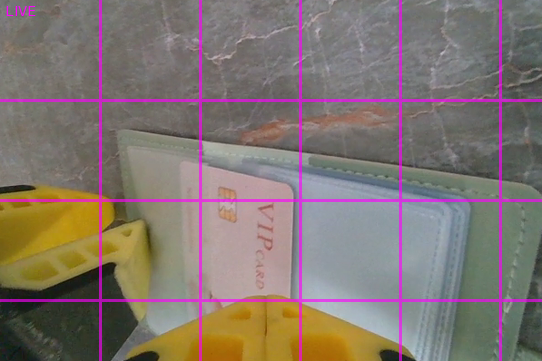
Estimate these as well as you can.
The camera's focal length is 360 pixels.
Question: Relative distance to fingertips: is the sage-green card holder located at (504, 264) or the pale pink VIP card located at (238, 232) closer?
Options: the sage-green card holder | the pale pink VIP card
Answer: the pale pink VIP card

